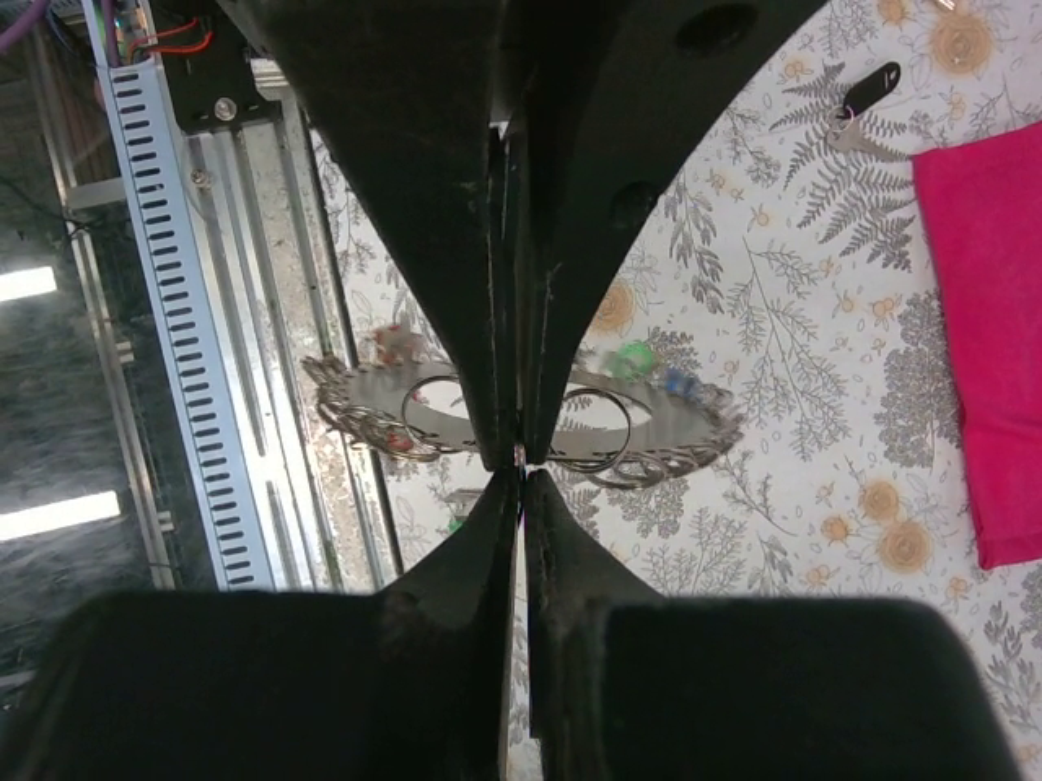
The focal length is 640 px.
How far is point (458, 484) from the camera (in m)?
0.461
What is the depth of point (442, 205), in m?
0.086
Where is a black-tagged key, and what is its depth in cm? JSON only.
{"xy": [863, 90], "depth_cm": 43.9}
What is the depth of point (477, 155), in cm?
7.7
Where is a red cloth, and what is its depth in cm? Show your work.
Location: (977, 326)
Opposite edges: (976, 140), (976, 555)
Span in the image = 555 - 140 = 415 px
Real span ≈ 30.1 cm
Distance = focal length × real span / span in the image = 640 × 30.1 / 415 = 46.4 cm
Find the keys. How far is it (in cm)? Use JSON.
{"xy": [857, 129], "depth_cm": 45.0}
